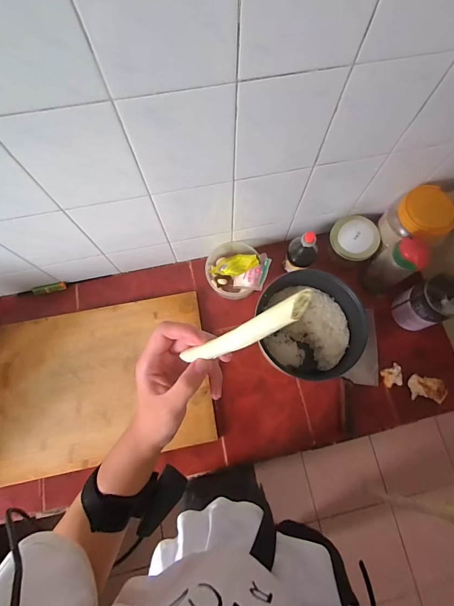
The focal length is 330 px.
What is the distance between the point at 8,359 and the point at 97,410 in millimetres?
236

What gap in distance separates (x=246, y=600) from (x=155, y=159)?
50.6 centimetres

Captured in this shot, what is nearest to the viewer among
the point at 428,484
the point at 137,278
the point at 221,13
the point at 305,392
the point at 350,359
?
the point at 221,13

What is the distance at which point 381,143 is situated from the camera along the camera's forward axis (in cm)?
54.6

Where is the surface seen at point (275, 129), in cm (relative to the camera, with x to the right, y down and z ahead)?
(7.3, -26.2, 47.3)

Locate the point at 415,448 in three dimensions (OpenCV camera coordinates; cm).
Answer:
(73.7, 56.1, 130.7)

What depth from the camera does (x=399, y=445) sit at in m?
1.308

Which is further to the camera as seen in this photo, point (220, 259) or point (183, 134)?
point (220, 259)

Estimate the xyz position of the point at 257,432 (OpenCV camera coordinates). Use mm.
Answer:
(70, 289, 763)

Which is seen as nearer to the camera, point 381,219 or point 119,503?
point 119,503

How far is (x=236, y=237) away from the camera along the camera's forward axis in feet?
2.642

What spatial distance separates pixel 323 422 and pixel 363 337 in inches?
8.80

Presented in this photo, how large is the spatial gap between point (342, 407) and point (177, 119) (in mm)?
668

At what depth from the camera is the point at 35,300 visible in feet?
2.764

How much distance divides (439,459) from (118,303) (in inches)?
52.31

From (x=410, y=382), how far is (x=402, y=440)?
0.712 metres

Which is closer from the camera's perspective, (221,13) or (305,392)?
(221,13)

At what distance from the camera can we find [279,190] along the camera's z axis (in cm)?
75.4

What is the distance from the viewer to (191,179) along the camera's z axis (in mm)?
542

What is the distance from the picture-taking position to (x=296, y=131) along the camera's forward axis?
484 millimetres

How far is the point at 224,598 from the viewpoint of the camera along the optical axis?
0.270 metres

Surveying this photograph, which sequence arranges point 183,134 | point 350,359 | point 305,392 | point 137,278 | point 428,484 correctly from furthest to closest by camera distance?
point 428,484, point 137,278, point 305,392, point 350,359, point 183,134

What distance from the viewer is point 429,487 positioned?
1273 mm
